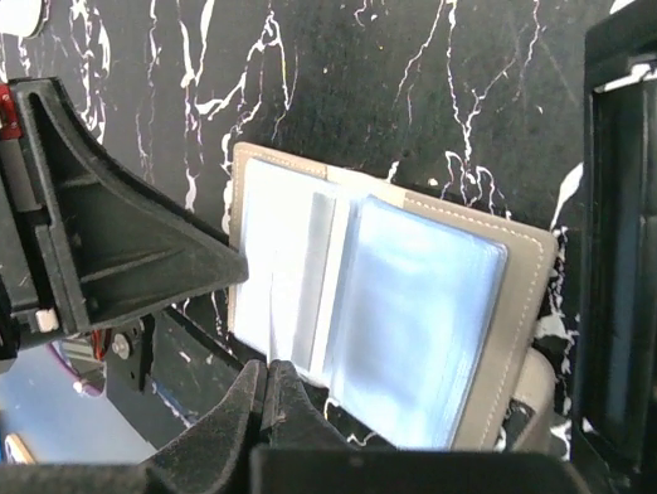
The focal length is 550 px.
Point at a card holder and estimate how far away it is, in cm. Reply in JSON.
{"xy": [390, 292], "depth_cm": 21.4}
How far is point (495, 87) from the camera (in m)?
0.18
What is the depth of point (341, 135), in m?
0.23
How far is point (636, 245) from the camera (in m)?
0.13
